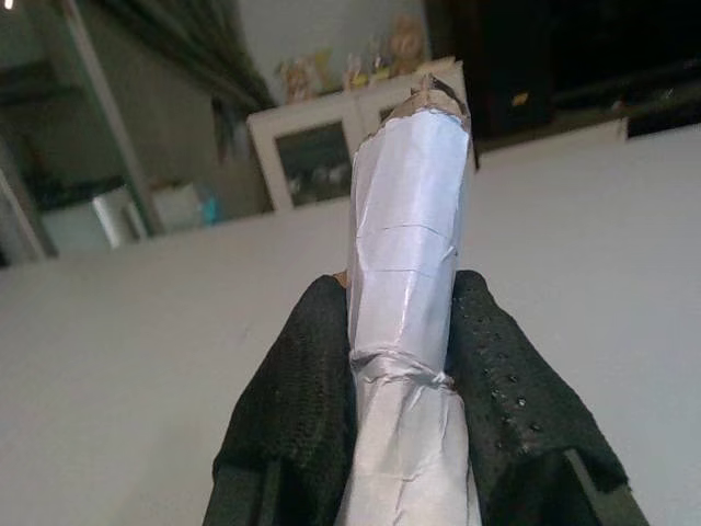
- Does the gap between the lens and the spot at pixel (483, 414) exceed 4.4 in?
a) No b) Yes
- a
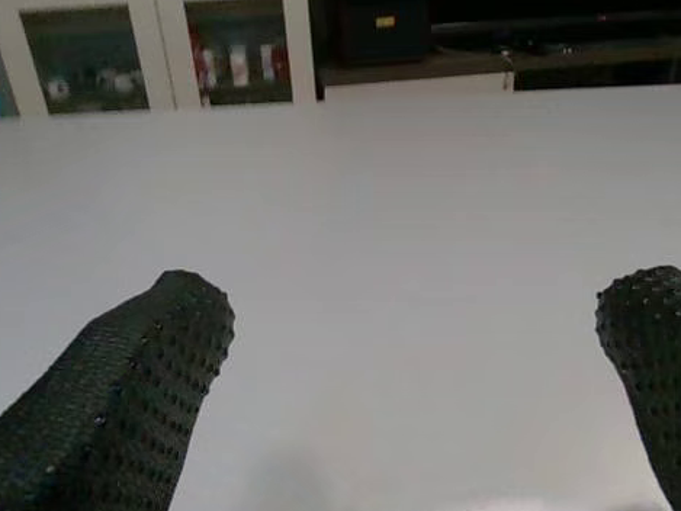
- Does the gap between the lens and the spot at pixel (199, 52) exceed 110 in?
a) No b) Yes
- a
